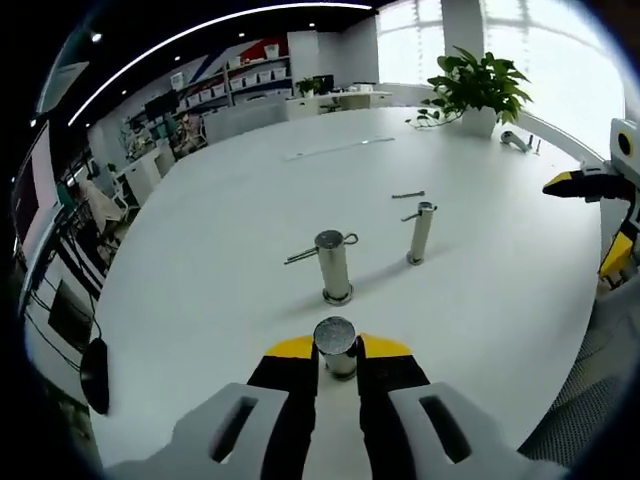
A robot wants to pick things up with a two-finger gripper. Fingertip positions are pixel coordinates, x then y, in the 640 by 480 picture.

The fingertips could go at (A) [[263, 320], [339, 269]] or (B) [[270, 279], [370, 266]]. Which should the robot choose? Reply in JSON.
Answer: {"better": "B", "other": "finger_hits_object"}

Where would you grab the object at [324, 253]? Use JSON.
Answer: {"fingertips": [[290, 265], [362, 278]]}

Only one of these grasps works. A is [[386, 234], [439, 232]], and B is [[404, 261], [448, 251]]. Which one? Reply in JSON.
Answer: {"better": "A", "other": "misses"}

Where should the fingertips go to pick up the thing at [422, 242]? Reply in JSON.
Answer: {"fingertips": [[406, 217], [426, 253]]}

